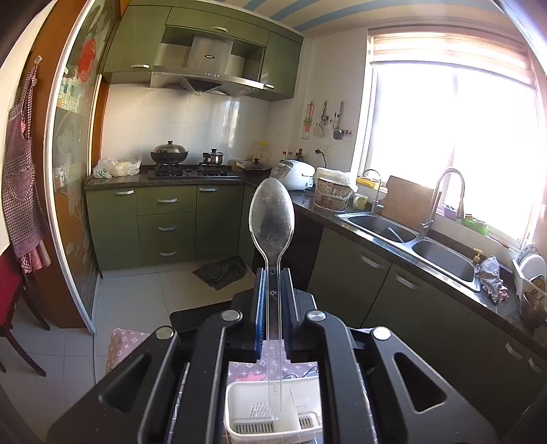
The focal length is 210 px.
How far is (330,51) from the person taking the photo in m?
1.42

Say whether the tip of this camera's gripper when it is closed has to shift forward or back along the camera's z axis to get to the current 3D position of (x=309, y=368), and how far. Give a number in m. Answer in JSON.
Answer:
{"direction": "forward", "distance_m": 0.207}

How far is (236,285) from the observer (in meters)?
1.67

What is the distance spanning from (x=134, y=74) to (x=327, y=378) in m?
1.90

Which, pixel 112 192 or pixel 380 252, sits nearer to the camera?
pixel 380 252

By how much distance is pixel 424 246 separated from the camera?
907mm

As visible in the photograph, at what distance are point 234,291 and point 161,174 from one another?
1098 mm

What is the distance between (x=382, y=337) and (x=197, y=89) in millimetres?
1994

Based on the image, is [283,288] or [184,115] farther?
[184,115]

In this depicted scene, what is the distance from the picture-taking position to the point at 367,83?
1.27 m

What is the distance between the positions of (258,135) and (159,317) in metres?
1.99

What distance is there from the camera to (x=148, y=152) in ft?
5.30

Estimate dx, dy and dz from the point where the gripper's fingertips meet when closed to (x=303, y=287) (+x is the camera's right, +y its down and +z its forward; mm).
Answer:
(189, 348, 1086)

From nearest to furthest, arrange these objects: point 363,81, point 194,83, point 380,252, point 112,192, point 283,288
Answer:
point 283,288 < point 380,252 < point 112,192 < point 363,81 < point 194,83

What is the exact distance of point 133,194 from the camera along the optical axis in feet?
4.08

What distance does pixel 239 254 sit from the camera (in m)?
1.95

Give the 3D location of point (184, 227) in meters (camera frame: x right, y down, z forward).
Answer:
(-0.689, 0.028, 1.570)

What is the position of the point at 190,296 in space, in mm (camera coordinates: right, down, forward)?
(-612, 550, 1438)

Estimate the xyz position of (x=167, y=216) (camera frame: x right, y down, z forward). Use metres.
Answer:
(-0.790, -0.054, 1.456)

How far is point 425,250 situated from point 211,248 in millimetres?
1616

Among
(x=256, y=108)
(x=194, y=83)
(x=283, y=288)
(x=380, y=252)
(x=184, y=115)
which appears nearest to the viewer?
(x=283, y=288)

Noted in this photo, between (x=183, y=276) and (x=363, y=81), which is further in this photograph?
(x=183, y=276)

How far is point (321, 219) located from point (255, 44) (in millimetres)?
1691

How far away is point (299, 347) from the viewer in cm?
6.7

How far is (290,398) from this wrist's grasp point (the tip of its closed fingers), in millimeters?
170

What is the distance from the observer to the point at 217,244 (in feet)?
5.94

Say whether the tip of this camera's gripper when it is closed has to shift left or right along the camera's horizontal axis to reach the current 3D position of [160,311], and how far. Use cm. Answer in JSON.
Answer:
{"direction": "left", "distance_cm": 76.9}
